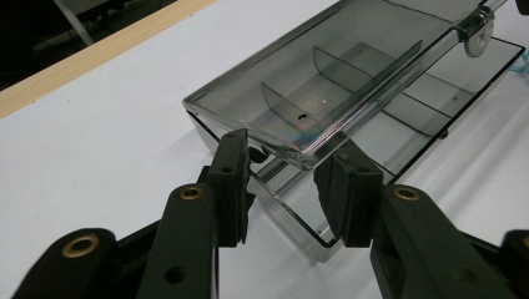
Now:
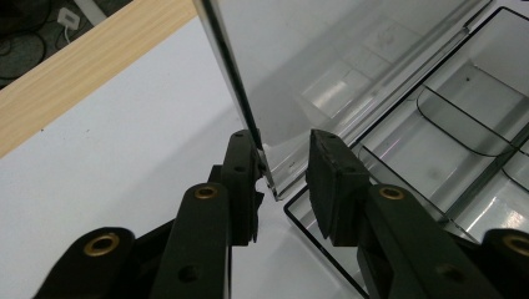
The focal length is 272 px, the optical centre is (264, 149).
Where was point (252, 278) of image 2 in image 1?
[173, 187]
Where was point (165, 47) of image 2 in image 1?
[138, 48]
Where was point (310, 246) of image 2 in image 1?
hidden
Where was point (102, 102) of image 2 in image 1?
[84, 83]
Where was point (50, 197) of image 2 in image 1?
[27, 144]
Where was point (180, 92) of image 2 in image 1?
[143, 73]
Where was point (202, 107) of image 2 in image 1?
[158, 81]
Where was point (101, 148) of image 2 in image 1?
[76, 111]
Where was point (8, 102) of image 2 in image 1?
[14, 94]
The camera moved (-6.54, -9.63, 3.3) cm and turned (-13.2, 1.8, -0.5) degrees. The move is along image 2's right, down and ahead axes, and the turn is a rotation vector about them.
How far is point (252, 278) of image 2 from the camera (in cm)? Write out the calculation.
Same point in image 1: (173, 187)
Lens distortion: small
Without the rotation = (173, 187) rotated by (13.2, -1.8, 0.5) degrees = (164, 123)
Shift in y = 123 - 278 = -155 px
Pixels from centre = 123 - 149 = -26 px
Depth = (focal length * move down - pixels from centre * move ahead) / shift = (272 * (-9.63) - (-26) * 3.3) / (-155) = (-2619.36 - (-85.8)) / (-155) = -2533.56 / (-155) = 16.3 cm
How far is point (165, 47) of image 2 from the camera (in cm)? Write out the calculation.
Same point in image 1: (138, 48)
Lens distortion: small
Without the rotation = (138, 48) rotated by (13.2, -1.8, 0.5) degrees = (112, -35)
Shift in y = -35 - 47 = -82 px
Pixels from centre = -35 - 149 = -184 px
Depth = (focal length * move down - pixels from centre * move ahead) / shift = (272 * (-9.63) - (-184) * 3.3) / (-82) = (-2619.36 - (-607.2)) / (-82) = -2012.16 / (-82) = 24.5 cm
